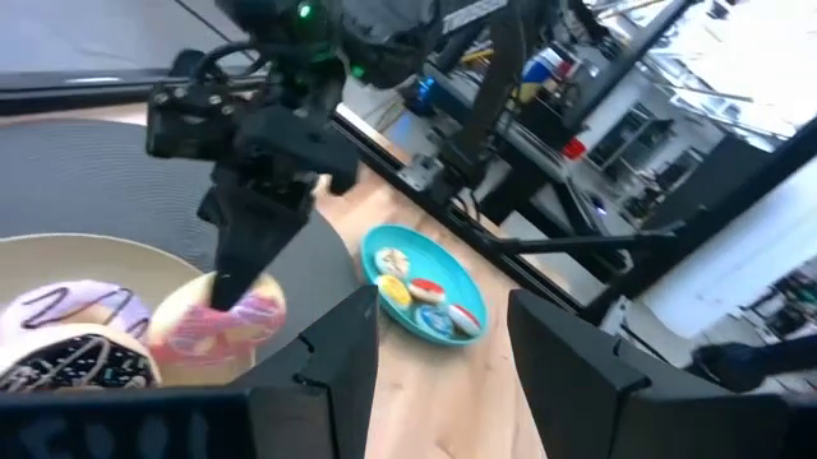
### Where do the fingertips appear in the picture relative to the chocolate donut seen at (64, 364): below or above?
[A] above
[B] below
A

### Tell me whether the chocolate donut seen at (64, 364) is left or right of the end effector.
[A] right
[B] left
B

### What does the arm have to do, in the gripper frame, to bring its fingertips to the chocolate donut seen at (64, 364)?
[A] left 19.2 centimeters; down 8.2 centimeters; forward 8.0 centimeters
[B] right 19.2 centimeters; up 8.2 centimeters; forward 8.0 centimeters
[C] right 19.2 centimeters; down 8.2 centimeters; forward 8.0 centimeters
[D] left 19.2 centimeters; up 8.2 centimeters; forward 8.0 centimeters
A

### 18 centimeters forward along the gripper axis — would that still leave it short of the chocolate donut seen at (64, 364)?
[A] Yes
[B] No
B

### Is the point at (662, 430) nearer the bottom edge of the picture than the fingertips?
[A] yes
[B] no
A

